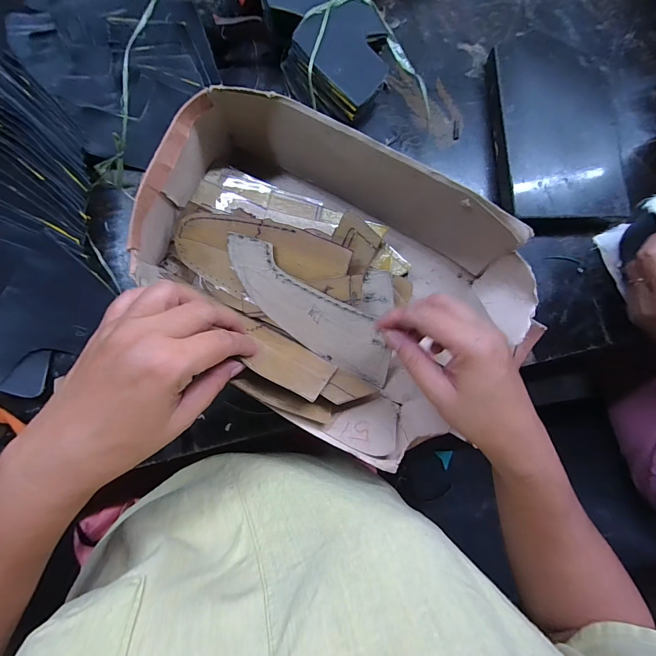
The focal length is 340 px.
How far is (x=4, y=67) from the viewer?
29.3 centimetres

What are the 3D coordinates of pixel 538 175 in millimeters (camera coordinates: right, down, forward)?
(224, -162, 362)

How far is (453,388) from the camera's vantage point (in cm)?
23.6

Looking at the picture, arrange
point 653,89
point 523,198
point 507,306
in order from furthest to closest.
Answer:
point 653,89
point 523,198
point 507,306

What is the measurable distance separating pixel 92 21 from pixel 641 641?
0.635 m

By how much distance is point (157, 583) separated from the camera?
0.185 m

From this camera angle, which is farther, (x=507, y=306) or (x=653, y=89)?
(x=653, y=89)

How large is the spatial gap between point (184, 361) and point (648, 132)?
56.2cm

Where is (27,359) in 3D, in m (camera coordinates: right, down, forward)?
(-0.272, 0.029, 0.308)

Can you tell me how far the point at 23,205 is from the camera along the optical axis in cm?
28.9

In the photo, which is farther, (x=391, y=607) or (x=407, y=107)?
(x=407, y=107)

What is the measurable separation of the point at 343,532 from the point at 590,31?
0.603 meters

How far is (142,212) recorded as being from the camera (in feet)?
0.881

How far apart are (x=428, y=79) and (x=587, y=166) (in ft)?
0.651

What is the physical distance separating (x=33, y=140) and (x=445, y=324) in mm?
372

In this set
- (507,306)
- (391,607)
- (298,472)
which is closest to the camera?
(391,607)

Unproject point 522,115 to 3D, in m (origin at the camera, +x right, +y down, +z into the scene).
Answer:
(0.209, -0.228, 0.366)

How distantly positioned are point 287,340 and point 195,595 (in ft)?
0.651

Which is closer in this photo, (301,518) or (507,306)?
(301,518)

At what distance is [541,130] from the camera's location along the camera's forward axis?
36.7 cm

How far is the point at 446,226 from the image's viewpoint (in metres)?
0.308

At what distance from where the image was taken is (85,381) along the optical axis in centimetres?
19.2

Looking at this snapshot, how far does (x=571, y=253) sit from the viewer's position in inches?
14.76
